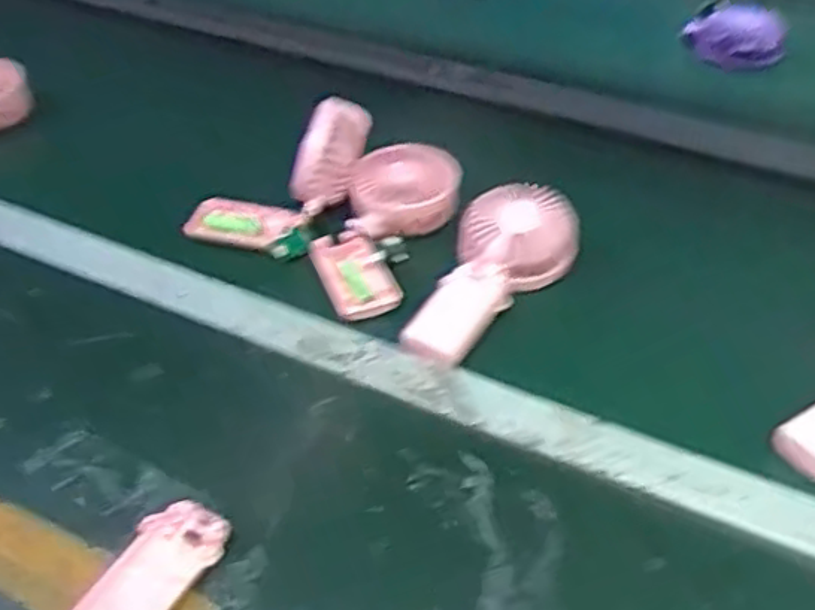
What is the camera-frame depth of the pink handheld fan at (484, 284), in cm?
66.4
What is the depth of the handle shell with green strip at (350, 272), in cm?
69.2
